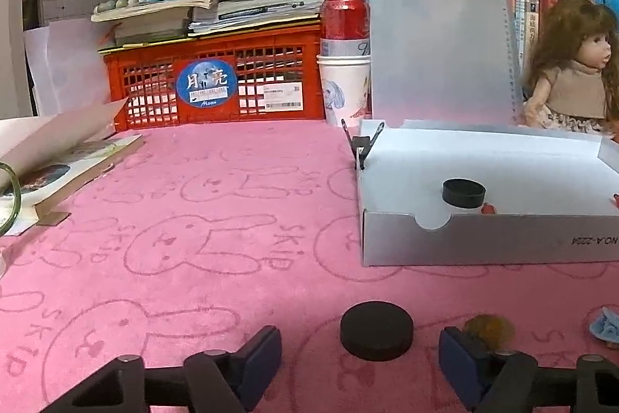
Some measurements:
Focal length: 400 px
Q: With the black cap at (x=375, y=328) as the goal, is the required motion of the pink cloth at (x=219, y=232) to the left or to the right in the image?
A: right
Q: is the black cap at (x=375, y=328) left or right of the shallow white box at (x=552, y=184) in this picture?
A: left
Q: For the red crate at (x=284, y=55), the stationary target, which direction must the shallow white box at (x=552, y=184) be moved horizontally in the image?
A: left
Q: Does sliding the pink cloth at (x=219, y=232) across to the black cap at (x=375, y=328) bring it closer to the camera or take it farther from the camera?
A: closer
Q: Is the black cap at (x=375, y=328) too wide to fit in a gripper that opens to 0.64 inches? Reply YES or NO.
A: YES
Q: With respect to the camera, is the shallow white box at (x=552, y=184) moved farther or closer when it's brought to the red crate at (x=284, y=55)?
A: farther
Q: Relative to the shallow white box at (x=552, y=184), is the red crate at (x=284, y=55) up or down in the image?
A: up
